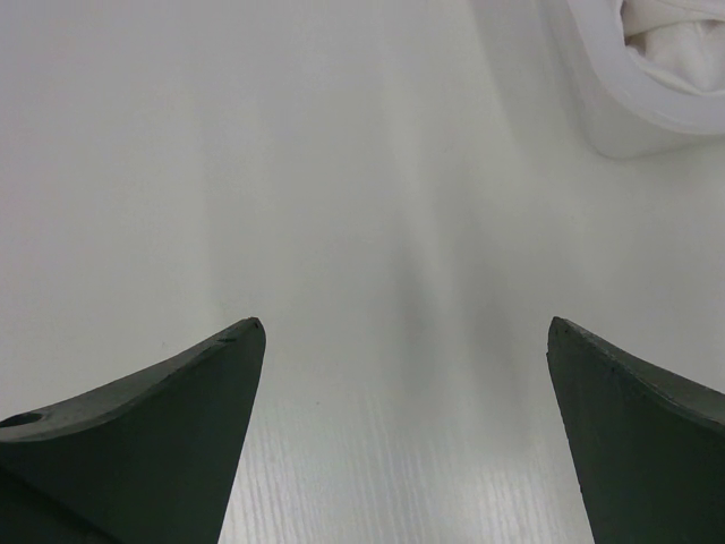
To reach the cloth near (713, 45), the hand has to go right.
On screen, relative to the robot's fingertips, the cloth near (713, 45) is higher.
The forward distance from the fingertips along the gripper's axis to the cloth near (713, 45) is 0.105 meters.
